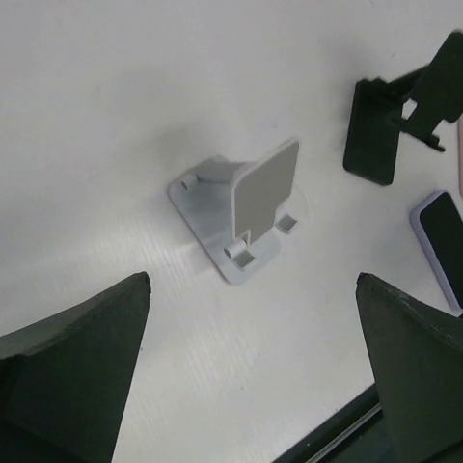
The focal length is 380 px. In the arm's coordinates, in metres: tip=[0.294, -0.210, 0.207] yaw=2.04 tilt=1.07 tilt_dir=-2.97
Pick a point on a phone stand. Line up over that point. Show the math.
Phone stand: pixel (208, 195)
Where the gripper would land: (147, 279)
Gap right in the image ≈ 0.051 m
Gap up in the image ≈ 0.077 m
Image right, in the arm's axes = (cos(yaw), sin(yaw)) = (cos(2.04), sin(2.04)) = (-0.452, 0.892)
Image up, in the arm's axes = (-sin(yaw), cos(yaw)) = (-0.892, -0.452)
Move = gap right × image right + gap up × image up = 0.051 × (-0.452, 0.892) + 0.077 × (-0.892, -0.452) = (-0.092, 0.011) m
Target = tip + move = (0.294, -0.210) + (-0.092, 0.011) = (0.202, -0.199) m
Length of the move = √((-0.092)² + 0.011²) = 0.093 m
Already lined up (within 0.02 m)? 0.093 ≥ 0.02, so no
